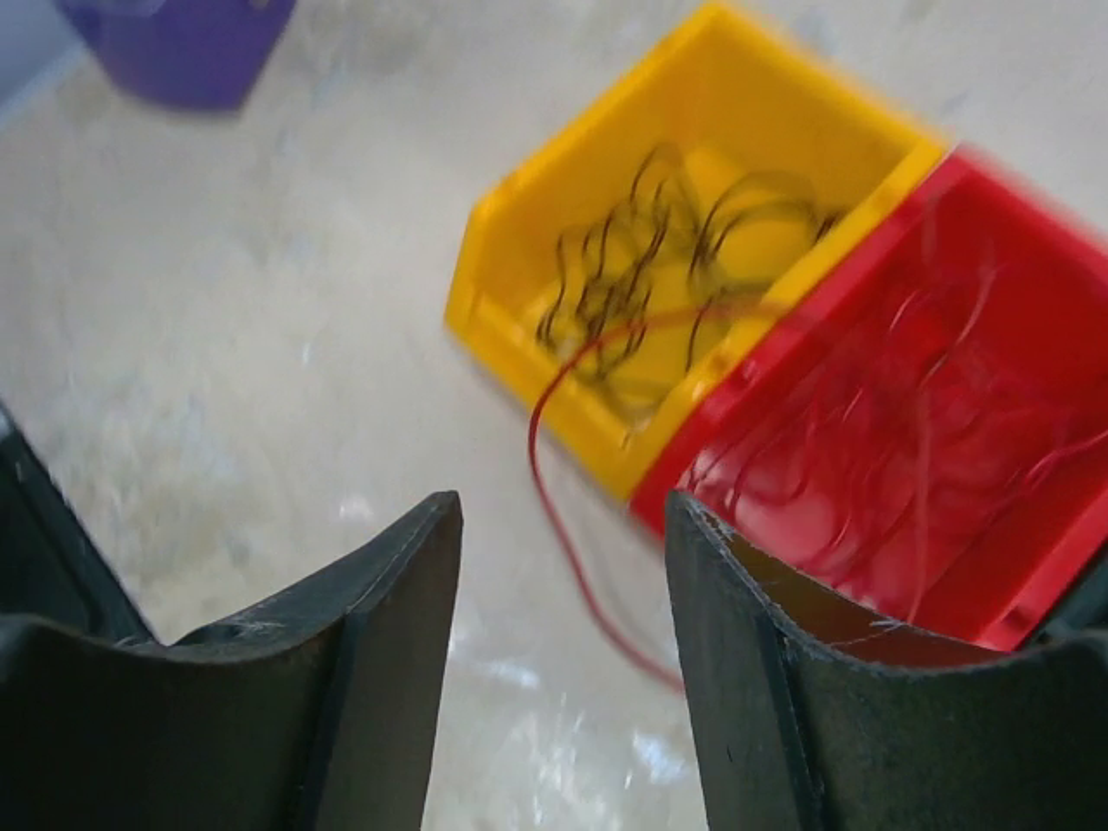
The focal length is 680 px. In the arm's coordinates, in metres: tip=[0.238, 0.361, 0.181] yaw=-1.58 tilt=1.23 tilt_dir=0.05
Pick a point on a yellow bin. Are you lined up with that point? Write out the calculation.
Yellow bin: pixel (724, 108)
Where the gripper would land, going straight down: (622, 592)
Error right in the image ≈ 0.057 m
Error up in the image ≈ 0.214 m
Image right, in the arm's axes = (cos(yaw), sin(yaw)) = (cos(-1.58), sin(-1.58)) = (-0.009, -1.000)
Image up, in the arm's axes = (-sin(yaw), cos(yaw)) = (1.000, -0.009)
Move = error right × image right + error up × image up = 0.057 × (-0.009, -1.000) + 0.214 × (1.000, -0.009) = (0.213, -0.059) m
Target = tip + move = (0.238, 0.361) + (0.213, -0.059) = (0.451, 0.302) m
Length of the move = √(0.213² + (-0.059)²) = 0.221 m
Lined up (within 0.02 m)? 0.221 ≥ 0.02, so no
